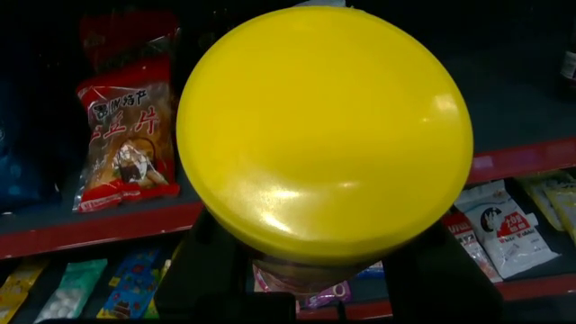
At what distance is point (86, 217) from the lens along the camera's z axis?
1.558 feet

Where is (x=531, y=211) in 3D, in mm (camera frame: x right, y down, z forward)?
(627, 107, 740)

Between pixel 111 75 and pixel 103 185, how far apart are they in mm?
215

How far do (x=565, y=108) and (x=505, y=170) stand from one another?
147 mm

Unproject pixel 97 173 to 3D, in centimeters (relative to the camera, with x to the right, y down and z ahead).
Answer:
(-31.3, 0.6, 48.5)

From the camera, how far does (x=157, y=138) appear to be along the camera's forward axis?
1.583 feet

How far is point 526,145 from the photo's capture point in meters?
0.385

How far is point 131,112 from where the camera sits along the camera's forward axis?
0.498 meters

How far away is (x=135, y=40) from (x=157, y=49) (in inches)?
2.14

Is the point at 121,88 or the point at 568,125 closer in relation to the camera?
the point at 568,125

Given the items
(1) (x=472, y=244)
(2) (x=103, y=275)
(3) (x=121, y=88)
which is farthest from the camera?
(2) (x=103, y=275)

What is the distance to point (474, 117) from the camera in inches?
17.59

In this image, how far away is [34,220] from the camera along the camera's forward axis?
1.639 ft

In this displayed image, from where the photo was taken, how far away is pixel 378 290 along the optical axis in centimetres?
68.8

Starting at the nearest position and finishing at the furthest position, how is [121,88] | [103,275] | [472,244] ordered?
1. [121,88]
2. [472,244]
3. [103,275]

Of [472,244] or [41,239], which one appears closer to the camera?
[41,239]

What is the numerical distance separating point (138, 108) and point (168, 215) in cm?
19.8

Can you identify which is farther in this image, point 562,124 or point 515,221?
point 515,221

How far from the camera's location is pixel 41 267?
3.200 feet

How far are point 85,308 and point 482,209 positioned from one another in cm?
113.2

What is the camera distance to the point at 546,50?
0.539 m

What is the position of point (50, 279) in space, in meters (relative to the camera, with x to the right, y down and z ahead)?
(-0.763, 0.355, 0.949)

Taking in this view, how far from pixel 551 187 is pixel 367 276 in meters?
0.548
